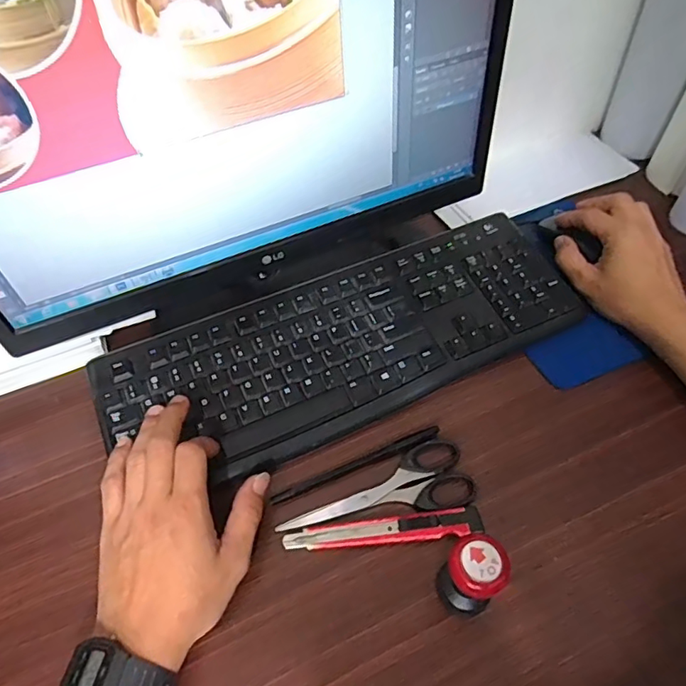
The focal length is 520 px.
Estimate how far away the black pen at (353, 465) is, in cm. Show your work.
Opposite edges: (270, 503), (439, 429)
Actual span across the line of sight: about 14.9 cm
Span in pixels = sqrt((439 - 270)^2 + (503 - 429)^2) = 184 px
Depth = focal length * actual span / span in pixels = 520 * 14.9 / 184 = 42.1 cm
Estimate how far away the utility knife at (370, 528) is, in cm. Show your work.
Opposite edges: (282, 544), (481, 519)
Actual span across the line of sight: about 14.8 cm
Span in pixels = sqrt((481 - 282)^2 + (544 - 519)^2) = 201 px
Depth = focal length * actual span / span in pixels = 520 * 14.8 / 201 = 38.3 cm
